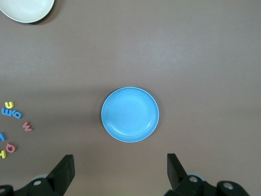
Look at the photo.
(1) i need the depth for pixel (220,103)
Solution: ~552 mm
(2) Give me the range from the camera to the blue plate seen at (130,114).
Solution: ~559 mm
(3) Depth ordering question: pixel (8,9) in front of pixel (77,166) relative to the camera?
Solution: yep
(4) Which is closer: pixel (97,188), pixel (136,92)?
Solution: pixel (136,92)
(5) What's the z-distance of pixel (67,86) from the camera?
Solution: ~549 mm
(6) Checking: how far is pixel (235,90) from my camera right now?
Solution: ~542 mm
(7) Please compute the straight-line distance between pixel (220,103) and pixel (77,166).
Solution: ~575 mm
